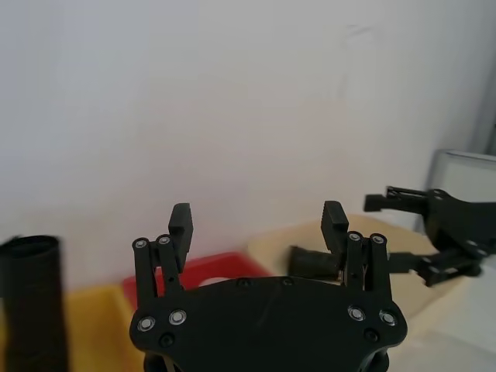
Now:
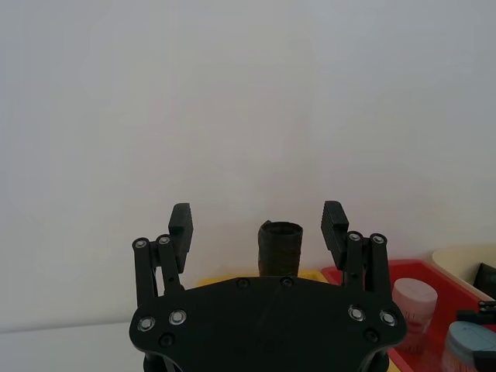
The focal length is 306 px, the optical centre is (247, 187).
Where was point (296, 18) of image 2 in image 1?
out of view
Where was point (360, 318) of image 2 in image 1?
on the gripper
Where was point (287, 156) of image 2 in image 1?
[73, 140]
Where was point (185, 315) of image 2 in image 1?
on the gripper
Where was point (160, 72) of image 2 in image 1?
out of view
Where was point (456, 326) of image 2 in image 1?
hidden
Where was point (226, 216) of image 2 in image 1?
out of view
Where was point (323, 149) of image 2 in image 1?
[123, 133]
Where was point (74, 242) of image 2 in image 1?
out of view
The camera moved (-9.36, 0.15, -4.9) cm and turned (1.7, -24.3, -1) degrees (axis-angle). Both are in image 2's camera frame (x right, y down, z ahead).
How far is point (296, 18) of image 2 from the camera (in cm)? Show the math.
Match in image 1: out of view, so can't triangulate
Estimated depth ≈ 39.5 cm
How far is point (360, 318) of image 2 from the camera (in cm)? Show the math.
Match in image 1: it moves with the camera, so can't triangulate
Estimated depth ≈ 10.2 cm
